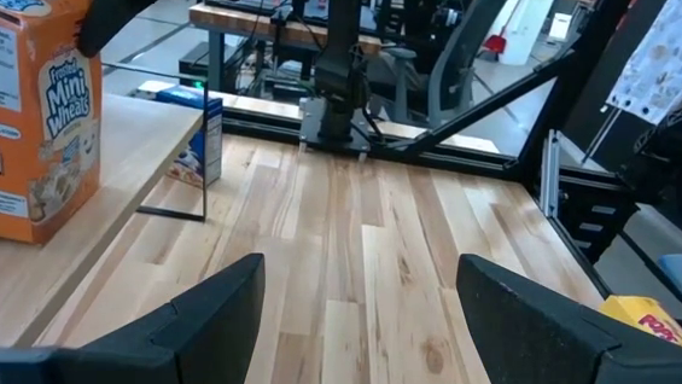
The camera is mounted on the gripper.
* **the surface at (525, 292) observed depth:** 8.1 cm
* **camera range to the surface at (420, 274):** 47.9 cm
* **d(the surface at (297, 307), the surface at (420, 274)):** 16.4 cm
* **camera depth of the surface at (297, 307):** 40.2 cm
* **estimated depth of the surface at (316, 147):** 69.3 cm
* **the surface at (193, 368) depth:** 6.3 cm
